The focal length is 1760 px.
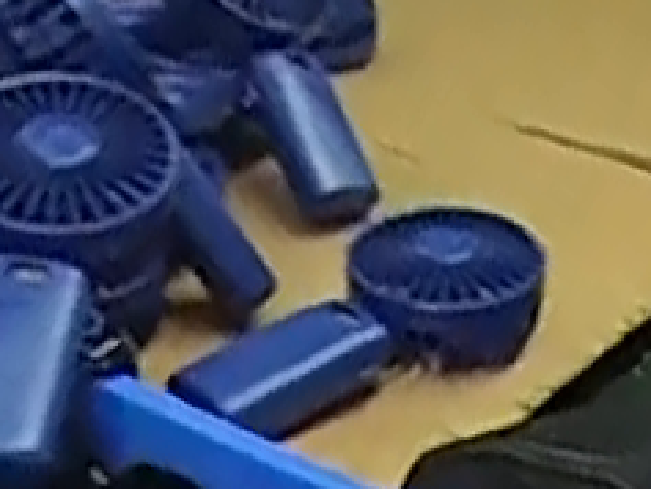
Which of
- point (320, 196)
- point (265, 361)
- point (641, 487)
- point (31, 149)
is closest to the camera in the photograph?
point (641, 487)

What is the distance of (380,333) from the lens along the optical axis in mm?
726

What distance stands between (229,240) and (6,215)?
15.2cm

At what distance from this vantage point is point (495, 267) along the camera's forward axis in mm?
742

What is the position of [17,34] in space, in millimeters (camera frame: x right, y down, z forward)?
(-128, -87, 753)

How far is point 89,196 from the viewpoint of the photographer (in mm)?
660

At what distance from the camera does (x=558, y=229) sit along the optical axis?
1018 mm

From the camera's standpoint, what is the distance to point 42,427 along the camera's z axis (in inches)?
22.91

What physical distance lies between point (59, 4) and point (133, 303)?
0.133m

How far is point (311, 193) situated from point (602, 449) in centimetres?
30.6

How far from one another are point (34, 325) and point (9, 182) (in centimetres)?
6.8

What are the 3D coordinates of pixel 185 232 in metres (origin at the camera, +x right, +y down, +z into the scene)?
(-0.061, -0.005, 0.779)

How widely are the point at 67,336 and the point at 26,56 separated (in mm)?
183

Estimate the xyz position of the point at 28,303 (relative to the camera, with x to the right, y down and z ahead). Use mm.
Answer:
(-102, 21, 619)

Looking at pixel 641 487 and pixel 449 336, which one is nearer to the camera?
pixel 641 487

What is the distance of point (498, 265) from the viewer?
744 mm

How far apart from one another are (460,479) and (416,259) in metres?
0.149

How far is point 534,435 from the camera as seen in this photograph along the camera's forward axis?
61.6 centimetres

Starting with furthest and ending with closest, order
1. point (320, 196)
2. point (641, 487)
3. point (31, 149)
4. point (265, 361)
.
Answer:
1. point (320, 196)
2. point (265, 361)
3. point (31, 149)
4. point (641, 487)

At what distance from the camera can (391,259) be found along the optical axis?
75.8 cm

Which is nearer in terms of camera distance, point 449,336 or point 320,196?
point 449,336

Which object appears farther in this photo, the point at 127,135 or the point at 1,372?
the point at 127,135

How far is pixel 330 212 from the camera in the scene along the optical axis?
0.873 meters
